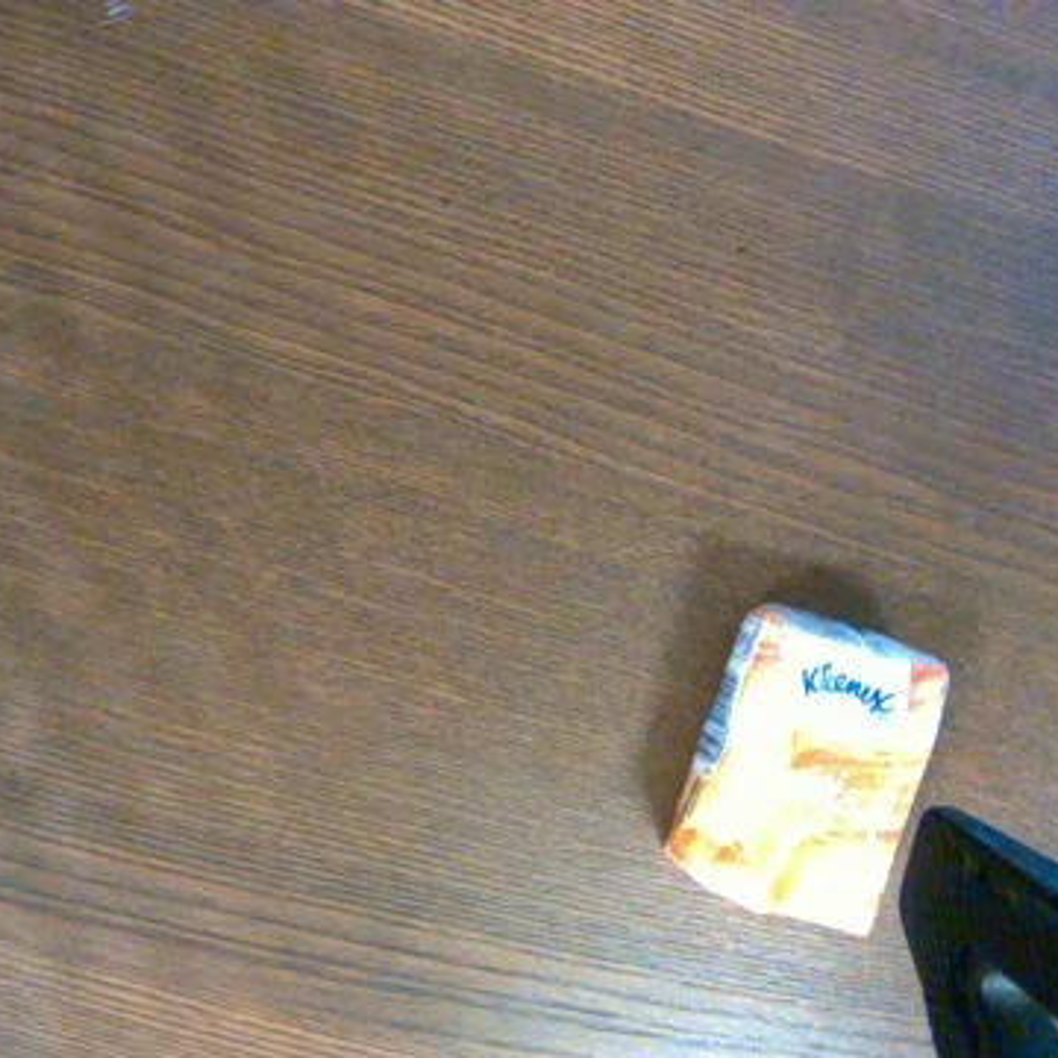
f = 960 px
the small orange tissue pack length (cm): 7.8
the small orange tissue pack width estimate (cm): 5.4
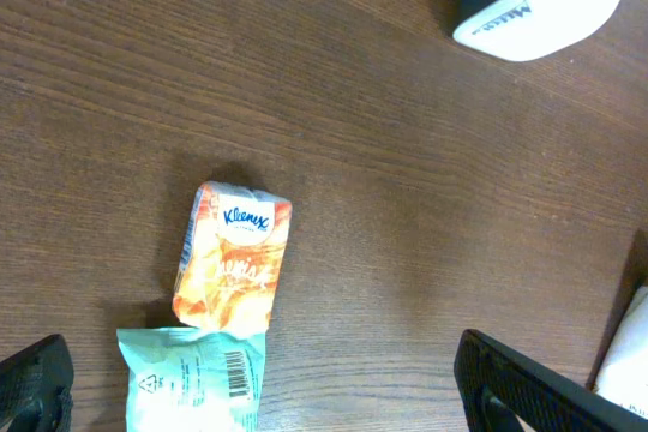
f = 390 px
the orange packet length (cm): 7.8
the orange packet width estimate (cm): 5.2
